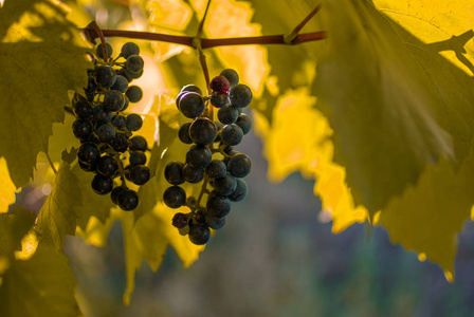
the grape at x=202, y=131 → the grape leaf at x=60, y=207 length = 88 mm
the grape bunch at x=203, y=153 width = 46 mm
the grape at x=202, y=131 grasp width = 14 mm
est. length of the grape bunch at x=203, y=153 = 100 mm
